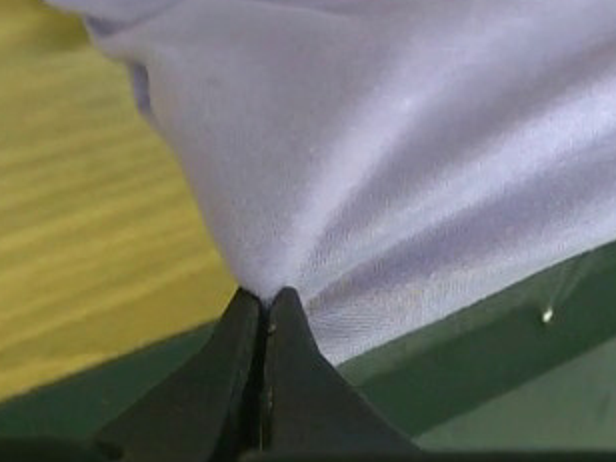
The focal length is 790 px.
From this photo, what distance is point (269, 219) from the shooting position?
15.3 centimetres

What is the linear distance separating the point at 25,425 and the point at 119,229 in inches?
3.68

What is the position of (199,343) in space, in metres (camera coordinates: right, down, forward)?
(-0.048, 0.049, 0.346)

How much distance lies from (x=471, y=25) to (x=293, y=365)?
0.110m

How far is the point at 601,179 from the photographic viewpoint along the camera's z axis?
0.180 meters

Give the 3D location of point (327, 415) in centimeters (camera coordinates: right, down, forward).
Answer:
(0.2, 2.0, 8.7)

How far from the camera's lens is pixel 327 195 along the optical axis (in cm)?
15.8

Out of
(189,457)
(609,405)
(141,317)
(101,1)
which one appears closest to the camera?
(189,457)

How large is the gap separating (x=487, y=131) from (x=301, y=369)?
9.0cm

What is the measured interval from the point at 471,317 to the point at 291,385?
0.346 meters

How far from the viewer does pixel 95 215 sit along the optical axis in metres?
0.295

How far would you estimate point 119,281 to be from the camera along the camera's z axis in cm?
31.4

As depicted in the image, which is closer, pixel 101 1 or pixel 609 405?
pixel 101 1

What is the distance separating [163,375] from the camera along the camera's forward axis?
344mm

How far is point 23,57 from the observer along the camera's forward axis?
0.257 metres

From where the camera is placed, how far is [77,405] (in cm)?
32.9

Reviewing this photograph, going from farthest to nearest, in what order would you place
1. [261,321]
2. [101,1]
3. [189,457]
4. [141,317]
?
[141,317], [101,1], [261,321], [189,457]

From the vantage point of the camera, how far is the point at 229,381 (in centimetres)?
9.7

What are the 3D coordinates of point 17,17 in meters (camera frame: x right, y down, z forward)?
(-0.095, -0.070, 0.251)

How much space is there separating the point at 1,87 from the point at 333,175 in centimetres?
15.0

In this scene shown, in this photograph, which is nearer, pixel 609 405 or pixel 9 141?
pixel 9 141

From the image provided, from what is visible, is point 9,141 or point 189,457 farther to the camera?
point 9,141

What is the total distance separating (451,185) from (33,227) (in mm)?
178
